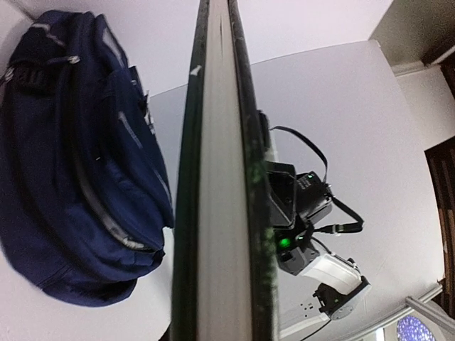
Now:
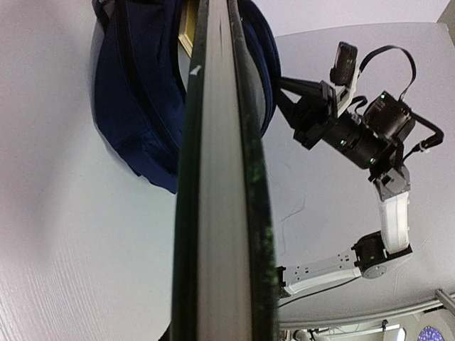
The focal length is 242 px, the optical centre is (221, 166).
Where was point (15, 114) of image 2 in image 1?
out of view
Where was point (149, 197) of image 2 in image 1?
[92, 316]
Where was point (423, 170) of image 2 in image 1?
[373, 193]
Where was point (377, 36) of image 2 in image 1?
[310, 64]
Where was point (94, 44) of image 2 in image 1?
out of view
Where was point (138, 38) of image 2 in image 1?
[30, 152]
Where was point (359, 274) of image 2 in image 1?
[327, 318]
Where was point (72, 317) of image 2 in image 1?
out of view
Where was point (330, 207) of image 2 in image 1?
hidden
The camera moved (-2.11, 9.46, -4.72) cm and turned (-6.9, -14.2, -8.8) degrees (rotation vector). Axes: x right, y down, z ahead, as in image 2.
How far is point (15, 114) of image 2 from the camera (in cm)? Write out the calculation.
Match in image 1: out of view, so can't triangulate
Depth: about 16.0 cm
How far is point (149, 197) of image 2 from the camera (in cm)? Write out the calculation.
Match in image 1: (92, 316)
Lens distortion: too large to triangulate
Depth: about 35.2 cm
